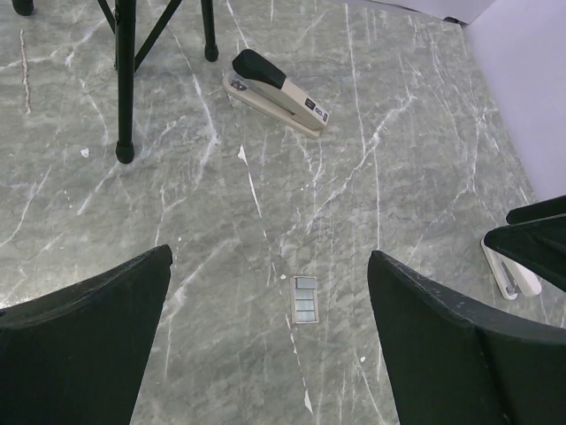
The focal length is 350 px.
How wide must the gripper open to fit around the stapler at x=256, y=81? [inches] It measures about 2 in.
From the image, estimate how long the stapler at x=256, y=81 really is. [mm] It's about 143 mm long.
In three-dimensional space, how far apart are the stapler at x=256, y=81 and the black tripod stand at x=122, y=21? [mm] roughly 201 mm
